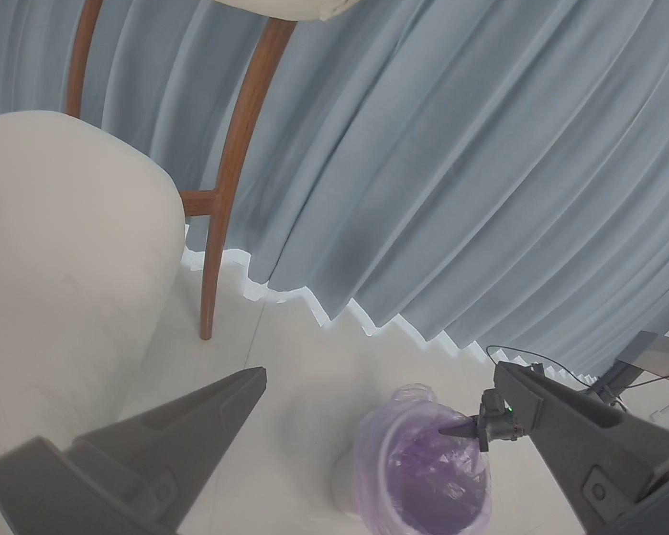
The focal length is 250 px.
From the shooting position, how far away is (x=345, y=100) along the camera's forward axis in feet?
1.29

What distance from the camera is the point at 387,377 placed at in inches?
28.46

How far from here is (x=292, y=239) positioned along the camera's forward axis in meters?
0.61

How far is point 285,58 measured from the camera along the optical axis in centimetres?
37.6

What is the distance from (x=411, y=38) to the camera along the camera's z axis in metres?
0.31

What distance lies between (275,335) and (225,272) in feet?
0.78

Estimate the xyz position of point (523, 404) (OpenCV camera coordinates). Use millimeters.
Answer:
(60, 48, 62)

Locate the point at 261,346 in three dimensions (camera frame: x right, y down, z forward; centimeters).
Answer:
(-18.8, 20.2, 62.2)

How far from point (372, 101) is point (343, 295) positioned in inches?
19.38

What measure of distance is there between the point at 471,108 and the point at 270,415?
775 millimetres

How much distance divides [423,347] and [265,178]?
79.1cm

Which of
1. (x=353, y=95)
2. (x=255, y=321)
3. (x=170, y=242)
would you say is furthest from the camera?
(x=255, y=321)

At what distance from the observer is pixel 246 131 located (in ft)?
0.83

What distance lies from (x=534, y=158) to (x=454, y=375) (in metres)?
0.79

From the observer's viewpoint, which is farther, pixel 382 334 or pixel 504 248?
pixel 382 334

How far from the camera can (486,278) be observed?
2.230ft

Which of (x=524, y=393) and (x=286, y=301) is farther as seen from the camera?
(x=286, y=301)

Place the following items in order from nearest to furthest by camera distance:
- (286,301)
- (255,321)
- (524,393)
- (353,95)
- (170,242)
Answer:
(524,393)
(170,242)
(353,95)
(255,321)
(286,301)

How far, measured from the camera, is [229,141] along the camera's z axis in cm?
25.8

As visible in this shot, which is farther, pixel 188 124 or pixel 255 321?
pixel 255 321

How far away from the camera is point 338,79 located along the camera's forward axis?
0.41m

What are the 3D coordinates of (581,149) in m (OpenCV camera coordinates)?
(0.652, -0.309, 0.415)

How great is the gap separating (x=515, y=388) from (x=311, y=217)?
1.767ft
